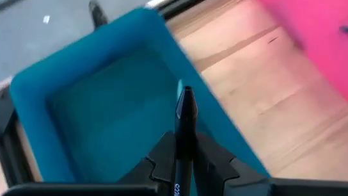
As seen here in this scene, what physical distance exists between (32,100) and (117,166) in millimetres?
133

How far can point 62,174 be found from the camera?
0.222 meters

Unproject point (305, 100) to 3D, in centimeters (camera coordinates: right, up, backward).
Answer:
(17.1, -0.4, -27.3)

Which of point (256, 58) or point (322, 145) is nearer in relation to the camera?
point (322, 145)

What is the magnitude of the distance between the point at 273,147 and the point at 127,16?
237 mm

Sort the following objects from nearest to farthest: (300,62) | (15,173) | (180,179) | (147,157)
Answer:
(147,157), (180,179), (15,173), (300,62)

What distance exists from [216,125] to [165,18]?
17.7cm

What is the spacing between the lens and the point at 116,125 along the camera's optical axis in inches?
10.60

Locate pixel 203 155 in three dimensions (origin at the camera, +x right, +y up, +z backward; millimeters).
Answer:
(12, -23, -80)

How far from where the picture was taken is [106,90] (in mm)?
285

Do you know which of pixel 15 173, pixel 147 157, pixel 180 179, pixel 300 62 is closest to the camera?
pixel 147 157

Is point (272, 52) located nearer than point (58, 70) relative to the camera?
No

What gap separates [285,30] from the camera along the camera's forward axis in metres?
0.304

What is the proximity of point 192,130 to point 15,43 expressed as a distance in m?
1.579

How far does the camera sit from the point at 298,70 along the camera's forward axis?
28.6cm

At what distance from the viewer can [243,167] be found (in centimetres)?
6.9

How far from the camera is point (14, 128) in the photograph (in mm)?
268

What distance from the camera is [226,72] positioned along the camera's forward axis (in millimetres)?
290

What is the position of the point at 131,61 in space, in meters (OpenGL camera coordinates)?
(-0.060, 0.052, -0.297)

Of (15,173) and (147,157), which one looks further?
(15,173)

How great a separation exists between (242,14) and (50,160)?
319 millimetres

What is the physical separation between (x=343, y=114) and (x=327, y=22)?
0.134 m

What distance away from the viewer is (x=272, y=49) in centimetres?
29.7
